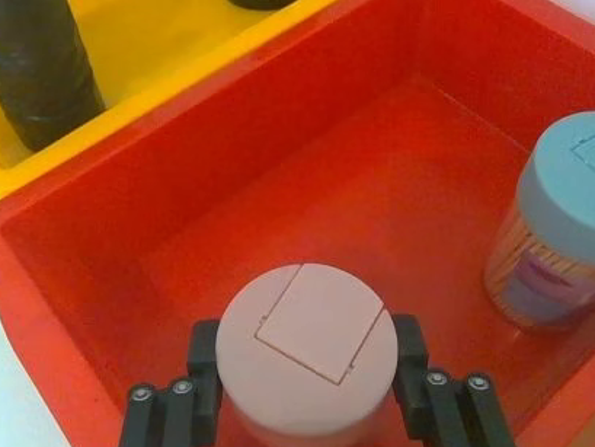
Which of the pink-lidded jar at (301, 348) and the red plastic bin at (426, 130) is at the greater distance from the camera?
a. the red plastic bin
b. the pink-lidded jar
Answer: a
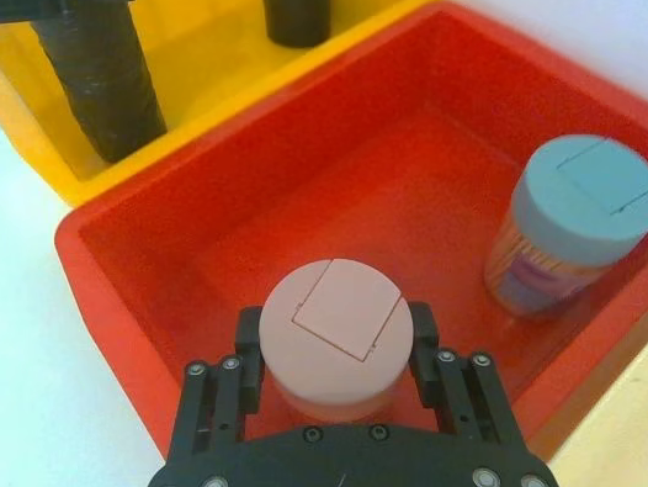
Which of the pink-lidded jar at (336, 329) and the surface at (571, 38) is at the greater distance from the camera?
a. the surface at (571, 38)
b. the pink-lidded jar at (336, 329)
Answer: a
